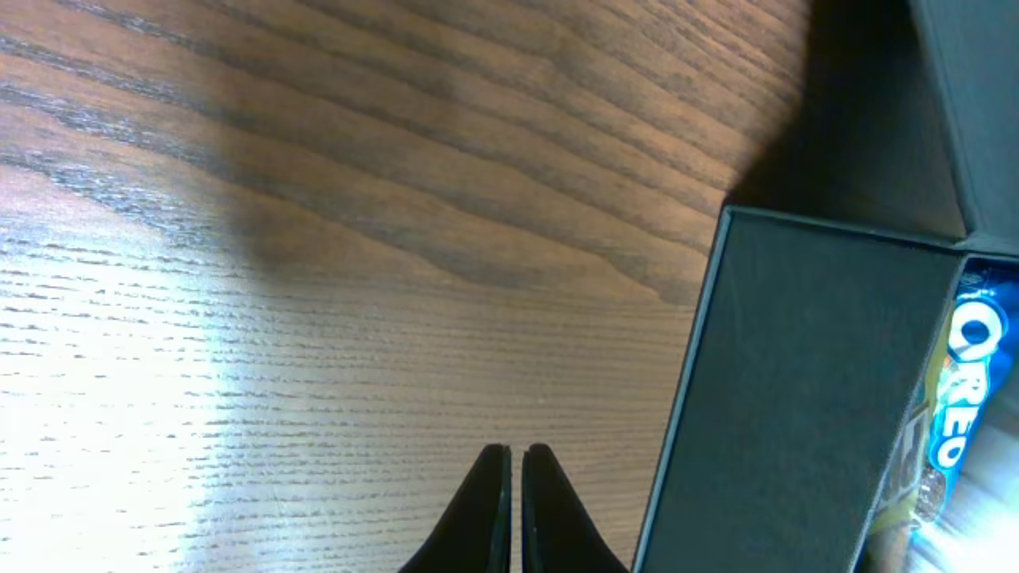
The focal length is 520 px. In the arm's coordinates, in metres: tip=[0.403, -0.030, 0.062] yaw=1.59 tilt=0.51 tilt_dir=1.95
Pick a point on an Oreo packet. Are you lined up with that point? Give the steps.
Oreo packet: pixel (978, 341)
Spot straight below the gripper: (399, 337)
Offset right in the picture ~ 0.279 m
Offset up in the picture ~ -0.036 m
Picture right, in the arm's axes = (cos(yaw), sin(yaw)) = (cos(1.59), sin(1.59)) = (-0.019, 1.000)
Picture up, in the arm's axes = (-sin(yaw), cos(yaw)) = (-1.000, -0.019)
Move = offset right * picture right + offset up * picture up = 0.279 * (-0.019, 1.000) + (-0.036) * (-1.000, -0.019) = (0.031, 0.280) m
New position = tip + move = (0.403, -0.030) + (0.031, 0.280) = (0.434, 0.250) m
Length of the move = sqrt(0.031**2 + 0.280**2) = 0.282 m
Lined up (within 0.02 m)? 0.282 >= 0.02, so no
